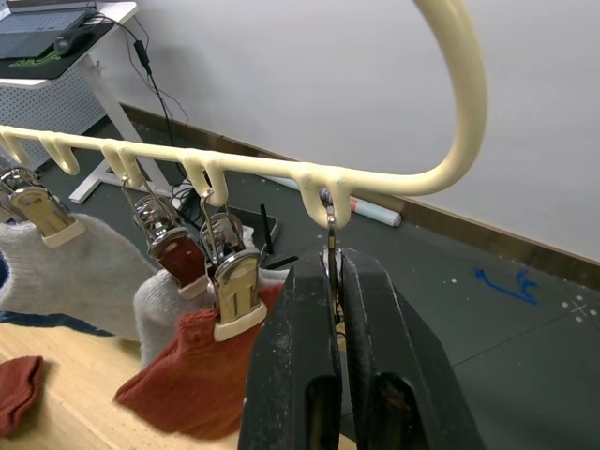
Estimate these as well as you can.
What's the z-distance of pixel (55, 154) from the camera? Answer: I'd estimate 7 in.
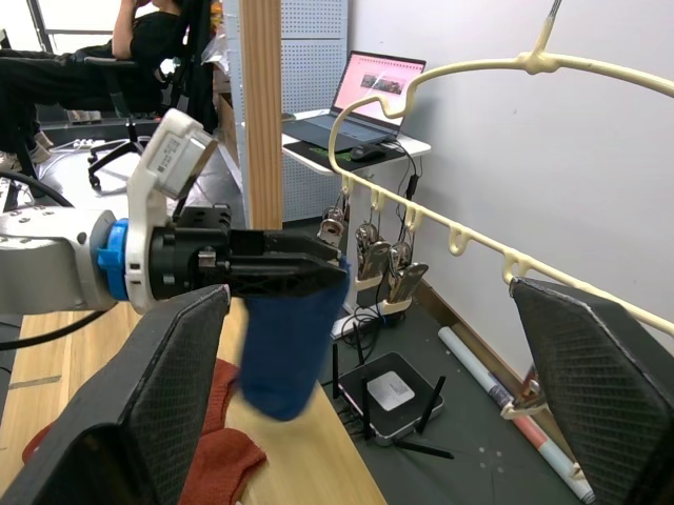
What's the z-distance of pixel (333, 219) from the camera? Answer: I'd estimate 11 in.
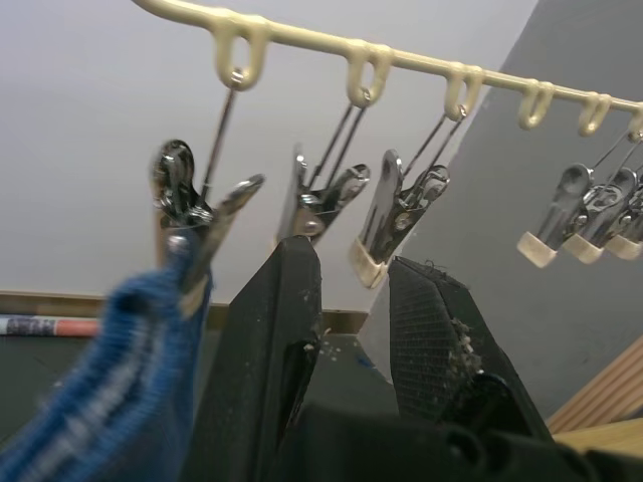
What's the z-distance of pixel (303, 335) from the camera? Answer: I'd estimate 3 in.
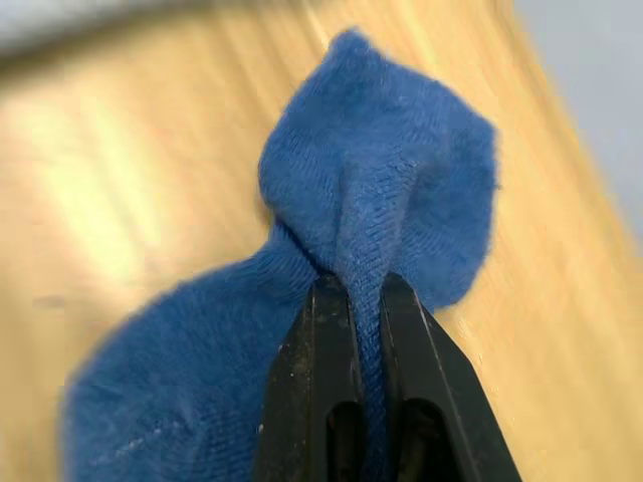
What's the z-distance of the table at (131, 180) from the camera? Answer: I'd estimate 5 in.
